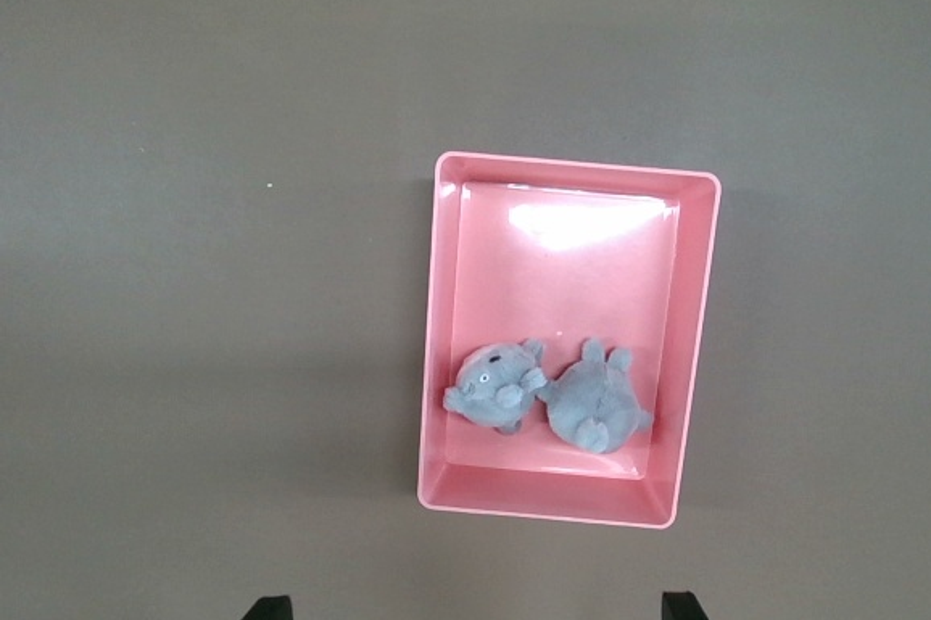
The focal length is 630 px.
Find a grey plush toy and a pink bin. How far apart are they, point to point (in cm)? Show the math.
Grey plush toy: pixel (596, 414), depth ~ 60.6 cm
Pink bin: pixel (564, 253), depth ~ 63.2 cm
Gap in the image plane ~ 16.4 cm
Depth gap = 63.2 - 60.6 = 2.6 cm
Total distance = sqrt(gap in the image plane**2 + depth gap**2) = sqrt(16.4**2 + 2.6**2) = 16.6 cm
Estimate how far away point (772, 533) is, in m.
0.684
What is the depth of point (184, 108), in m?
0.614
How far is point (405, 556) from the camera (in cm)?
70.6
